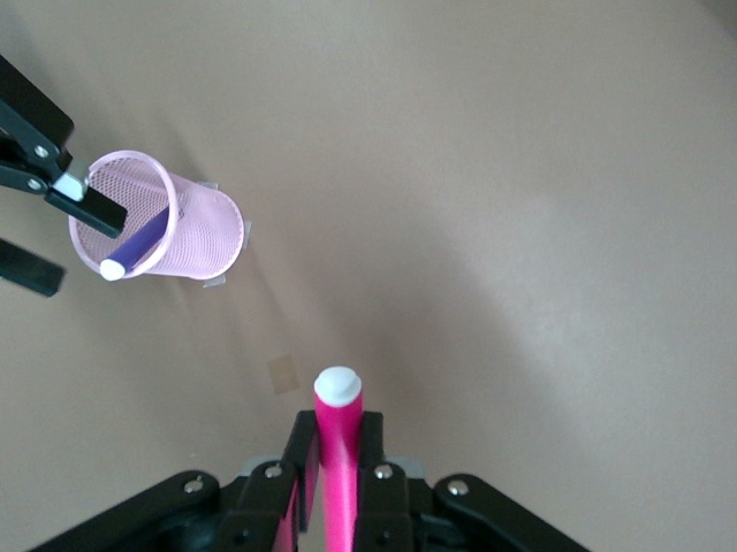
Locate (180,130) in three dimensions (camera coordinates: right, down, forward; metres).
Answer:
(-0.175, -0.135, 0.406)

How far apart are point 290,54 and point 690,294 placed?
0.36 m

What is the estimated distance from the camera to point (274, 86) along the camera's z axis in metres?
0.39

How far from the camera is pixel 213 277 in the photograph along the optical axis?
39.1 cm

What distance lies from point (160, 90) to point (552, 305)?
0.39 metres

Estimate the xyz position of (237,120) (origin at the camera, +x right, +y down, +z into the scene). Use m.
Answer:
(-0.118, -0.140, 0.393)

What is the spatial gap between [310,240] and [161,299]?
6.01 inches

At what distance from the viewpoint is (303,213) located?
0.38 meters

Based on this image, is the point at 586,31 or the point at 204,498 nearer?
the point at 204,498

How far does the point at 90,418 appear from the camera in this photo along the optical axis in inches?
16.46

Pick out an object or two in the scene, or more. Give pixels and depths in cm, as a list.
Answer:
- holder (173, 224): 29.5 cm
- magenta pen (339, 454): 14.6 cm

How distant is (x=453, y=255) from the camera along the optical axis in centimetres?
34.6

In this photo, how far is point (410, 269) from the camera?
1.159ft

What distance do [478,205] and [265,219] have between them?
178 mm

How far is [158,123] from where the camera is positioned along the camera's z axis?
0.41 meters

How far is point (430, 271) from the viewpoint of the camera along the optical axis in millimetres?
350

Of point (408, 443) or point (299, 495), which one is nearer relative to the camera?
point (299, 495)

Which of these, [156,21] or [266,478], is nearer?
[266,478]
